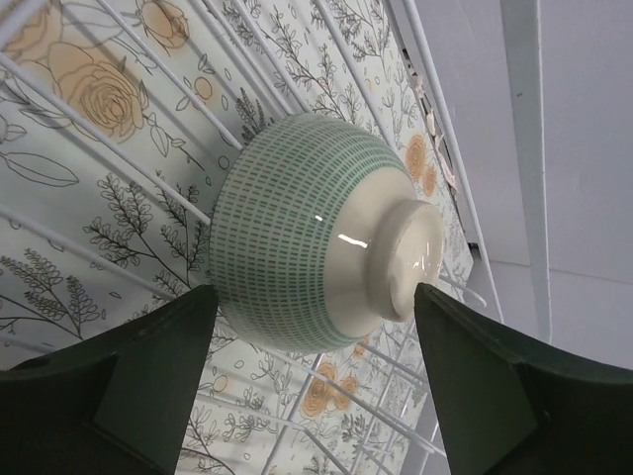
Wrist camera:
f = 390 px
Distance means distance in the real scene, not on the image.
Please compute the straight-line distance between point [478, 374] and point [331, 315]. Approx. 56 mm
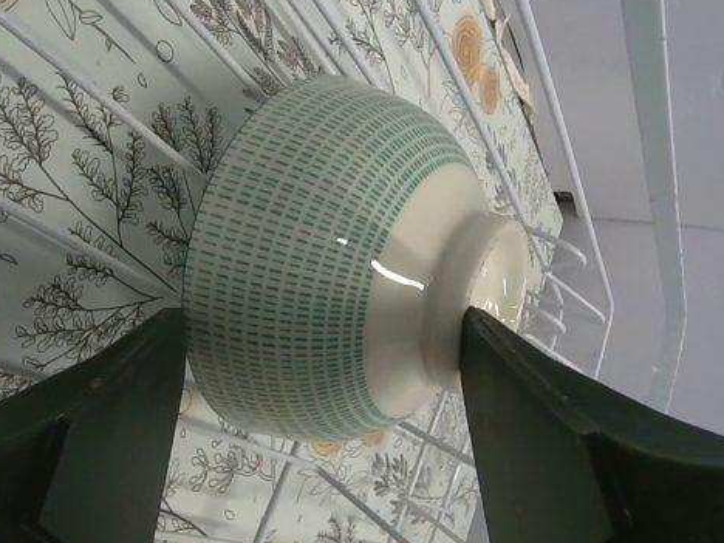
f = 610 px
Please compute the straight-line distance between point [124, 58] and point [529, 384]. Approx. 132 mm
